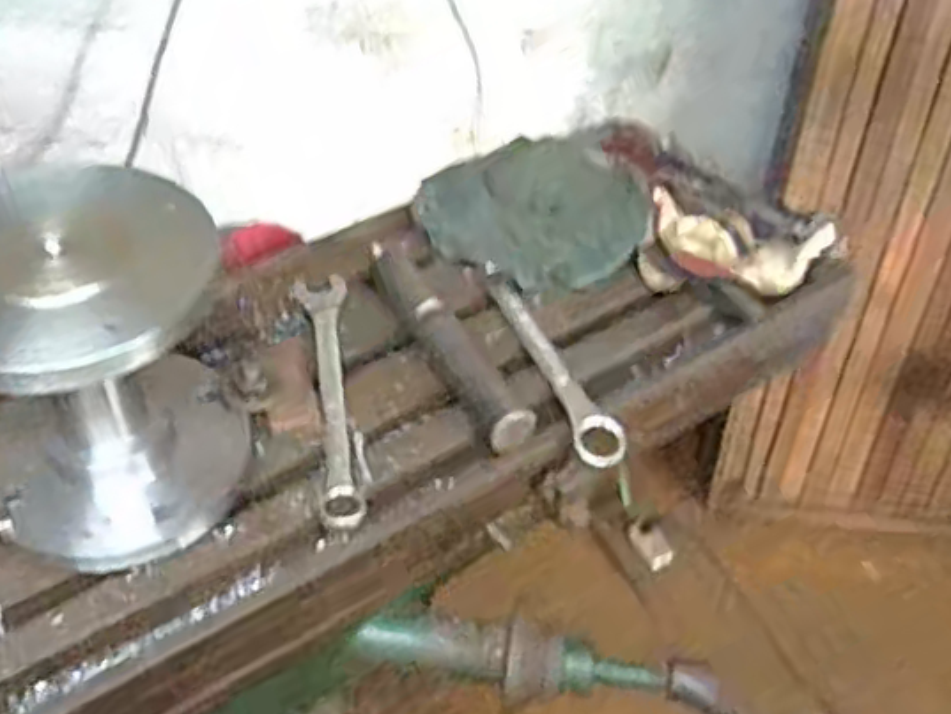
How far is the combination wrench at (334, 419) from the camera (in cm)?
69.3
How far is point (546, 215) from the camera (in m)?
0.80
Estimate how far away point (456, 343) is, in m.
0.69
